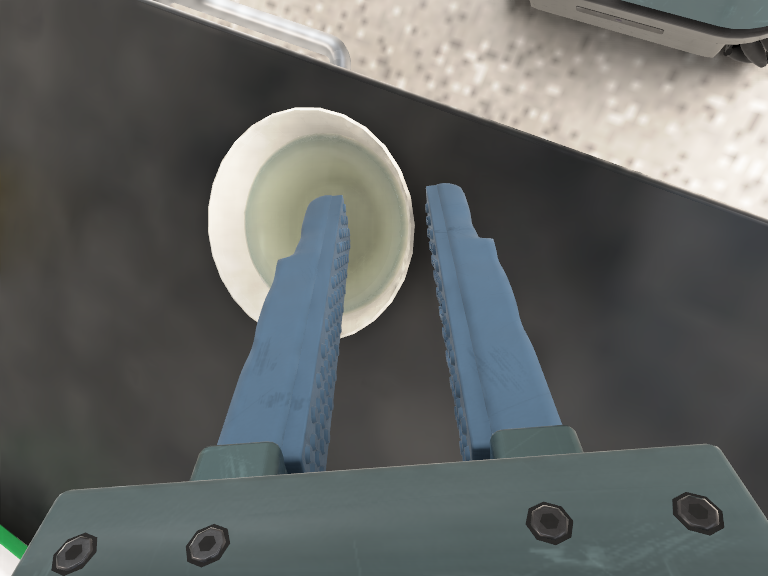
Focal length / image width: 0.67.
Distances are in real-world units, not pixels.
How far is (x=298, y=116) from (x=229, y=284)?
6.9 centimetres

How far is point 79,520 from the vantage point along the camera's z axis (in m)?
0.062

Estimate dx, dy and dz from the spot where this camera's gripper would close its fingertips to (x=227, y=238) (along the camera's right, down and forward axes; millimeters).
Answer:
(-63, 4, 42)

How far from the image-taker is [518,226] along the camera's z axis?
195mm

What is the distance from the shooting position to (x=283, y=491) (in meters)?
0.062

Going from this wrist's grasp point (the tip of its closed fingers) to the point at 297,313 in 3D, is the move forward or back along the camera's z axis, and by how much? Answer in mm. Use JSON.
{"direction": "back", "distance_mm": 57}

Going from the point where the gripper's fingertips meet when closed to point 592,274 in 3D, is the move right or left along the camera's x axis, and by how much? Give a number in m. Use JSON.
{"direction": "right", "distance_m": 0.074}

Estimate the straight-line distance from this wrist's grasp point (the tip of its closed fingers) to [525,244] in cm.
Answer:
5.9

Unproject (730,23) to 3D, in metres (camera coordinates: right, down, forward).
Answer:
(0.473, -0.361, 0.716)

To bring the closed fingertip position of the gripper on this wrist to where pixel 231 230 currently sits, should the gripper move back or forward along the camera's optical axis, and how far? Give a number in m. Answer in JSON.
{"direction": "forward", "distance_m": 0.043}

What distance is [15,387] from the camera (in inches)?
12.23

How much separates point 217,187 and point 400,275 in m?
0.080

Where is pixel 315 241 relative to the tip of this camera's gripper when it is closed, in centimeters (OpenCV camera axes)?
(-1.9, 1.1, -3.0)

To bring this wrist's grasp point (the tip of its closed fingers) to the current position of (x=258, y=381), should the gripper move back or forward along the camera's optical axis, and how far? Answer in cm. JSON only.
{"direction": "back", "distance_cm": 7.3}

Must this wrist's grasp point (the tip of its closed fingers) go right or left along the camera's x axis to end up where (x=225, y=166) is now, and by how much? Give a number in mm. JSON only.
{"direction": "left", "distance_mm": 60}

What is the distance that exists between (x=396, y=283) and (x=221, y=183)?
0.079 metres

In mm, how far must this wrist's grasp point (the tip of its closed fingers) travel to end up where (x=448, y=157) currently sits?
49

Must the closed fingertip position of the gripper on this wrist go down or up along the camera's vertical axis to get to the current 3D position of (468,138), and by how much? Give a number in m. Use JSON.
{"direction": "up", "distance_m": 0.033}

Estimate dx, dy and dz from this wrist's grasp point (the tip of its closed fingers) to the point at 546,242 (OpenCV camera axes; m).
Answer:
(0.059, 0.007, 0.026)

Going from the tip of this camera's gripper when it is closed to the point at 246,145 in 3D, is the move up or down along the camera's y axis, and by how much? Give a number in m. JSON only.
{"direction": "up", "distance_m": 0.030}
